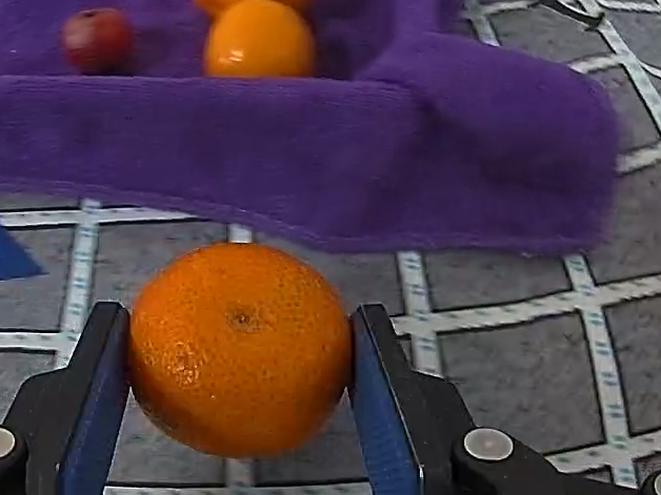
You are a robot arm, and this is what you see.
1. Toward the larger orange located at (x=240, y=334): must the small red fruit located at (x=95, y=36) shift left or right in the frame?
right
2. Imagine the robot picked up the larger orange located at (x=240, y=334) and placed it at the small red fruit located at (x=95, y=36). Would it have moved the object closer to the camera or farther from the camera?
farther
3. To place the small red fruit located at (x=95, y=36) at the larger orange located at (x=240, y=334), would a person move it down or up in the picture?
down
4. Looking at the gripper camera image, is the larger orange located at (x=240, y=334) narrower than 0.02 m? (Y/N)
N
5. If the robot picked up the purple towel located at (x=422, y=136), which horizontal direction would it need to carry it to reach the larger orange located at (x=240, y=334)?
left
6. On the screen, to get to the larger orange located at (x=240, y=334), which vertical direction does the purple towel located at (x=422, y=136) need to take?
down
